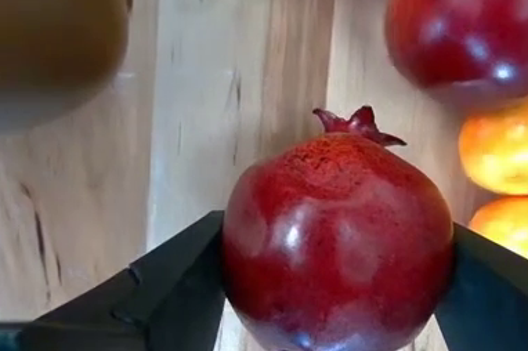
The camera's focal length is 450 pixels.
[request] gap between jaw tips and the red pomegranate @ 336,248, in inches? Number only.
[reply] 1.2
